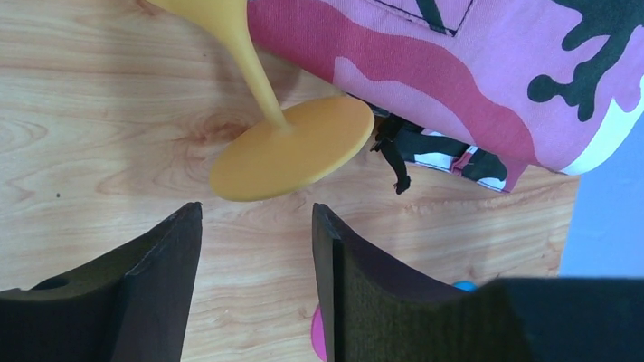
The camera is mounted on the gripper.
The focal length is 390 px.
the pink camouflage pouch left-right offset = 4.1 inches right
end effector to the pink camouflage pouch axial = 2.9 inches
